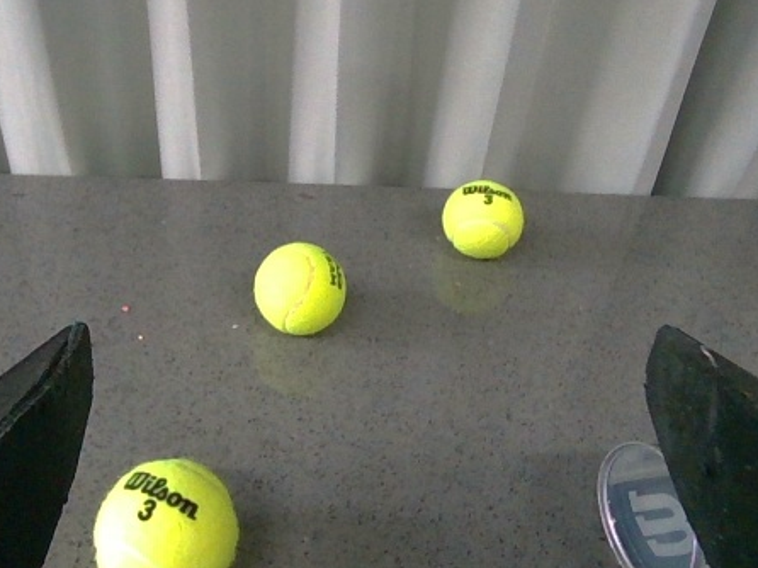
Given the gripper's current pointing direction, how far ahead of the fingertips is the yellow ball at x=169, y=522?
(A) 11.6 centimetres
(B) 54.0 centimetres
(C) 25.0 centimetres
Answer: (A) 11.6 centimetres
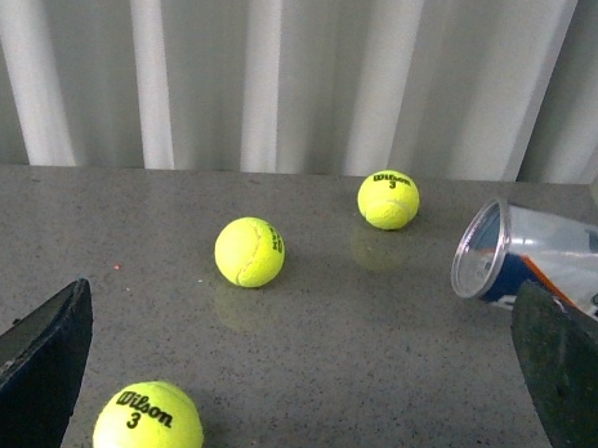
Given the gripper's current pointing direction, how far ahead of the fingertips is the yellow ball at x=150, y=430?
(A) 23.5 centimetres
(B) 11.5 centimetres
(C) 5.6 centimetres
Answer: (B) 11.5 centimetres
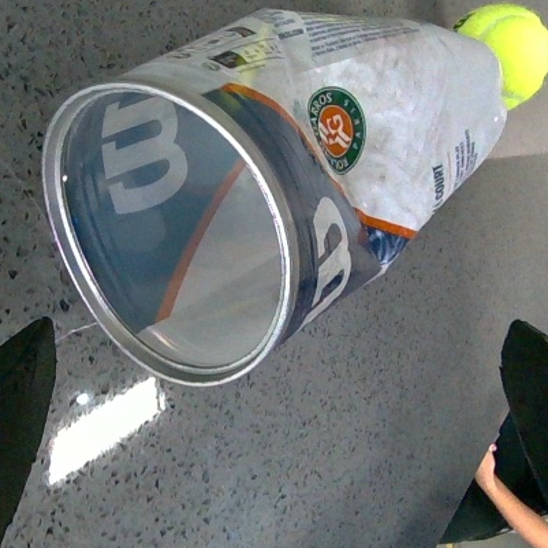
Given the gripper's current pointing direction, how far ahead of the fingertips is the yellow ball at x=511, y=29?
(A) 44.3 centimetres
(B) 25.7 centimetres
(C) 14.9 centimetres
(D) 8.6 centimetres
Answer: (B) 25.7 centimetres
